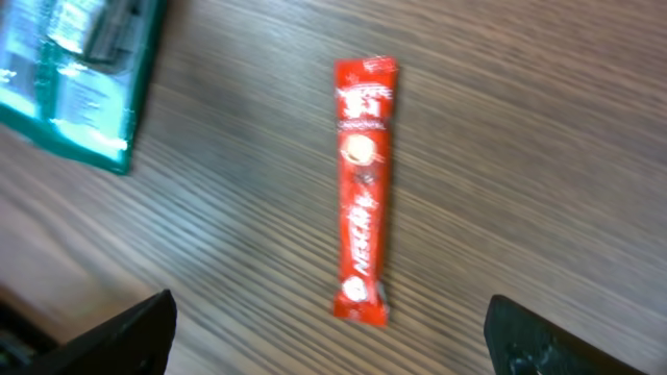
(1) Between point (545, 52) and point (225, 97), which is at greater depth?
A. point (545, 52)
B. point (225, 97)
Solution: B
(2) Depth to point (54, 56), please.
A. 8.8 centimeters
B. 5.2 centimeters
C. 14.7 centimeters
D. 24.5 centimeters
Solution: D
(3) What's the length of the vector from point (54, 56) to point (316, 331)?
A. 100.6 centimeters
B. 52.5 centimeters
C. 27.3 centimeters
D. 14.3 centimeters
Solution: C
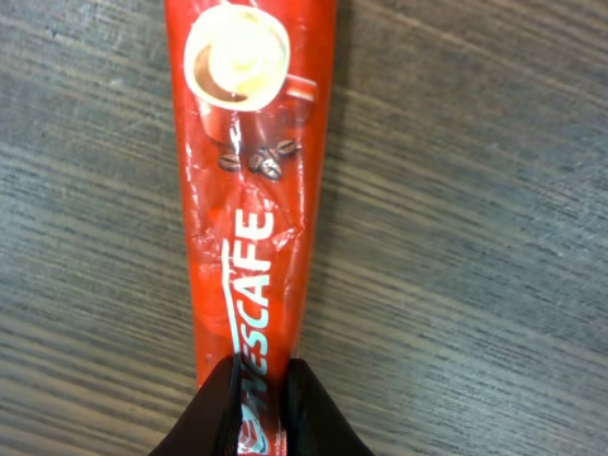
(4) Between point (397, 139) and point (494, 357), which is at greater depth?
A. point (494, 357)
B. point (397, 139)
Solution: A
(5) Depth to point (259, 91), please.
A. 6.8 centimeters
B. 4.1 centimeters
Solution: A
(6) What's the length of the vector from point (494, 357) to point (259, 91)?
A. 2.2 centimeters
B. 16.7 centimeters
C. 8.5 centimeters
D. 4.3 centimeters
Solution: C
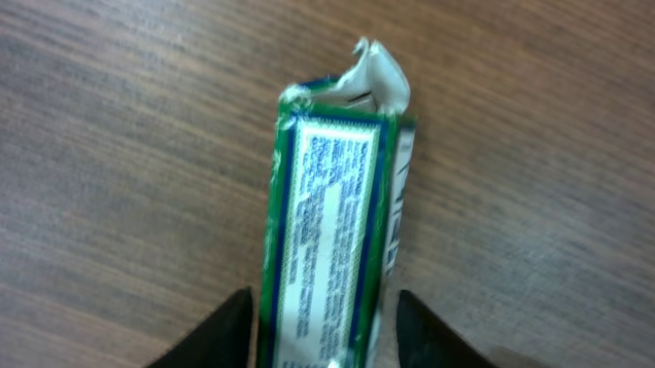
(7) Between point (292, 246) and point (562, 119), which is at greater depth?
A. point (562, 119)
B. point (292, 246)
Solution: A
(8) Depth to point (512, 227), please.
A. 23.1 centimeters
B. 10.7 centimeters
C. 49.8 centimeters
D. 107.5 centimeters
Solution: B
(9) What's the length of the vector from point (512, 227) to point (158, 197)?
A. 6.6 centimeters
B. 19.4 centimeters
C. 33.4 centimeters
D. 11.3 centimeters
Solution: D
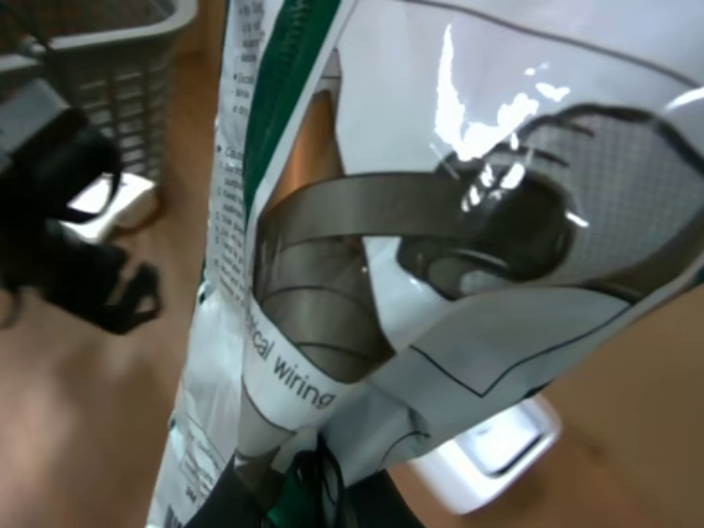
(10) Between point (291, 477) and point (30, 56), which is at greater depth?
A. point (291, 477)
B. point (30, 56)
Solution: B
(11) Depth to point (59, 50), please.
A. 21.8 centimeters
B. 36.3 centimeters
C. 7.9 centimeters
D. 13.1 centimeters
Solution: B
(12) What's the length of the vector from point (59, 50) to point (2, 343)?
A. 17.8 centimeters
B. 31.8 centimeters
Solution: B
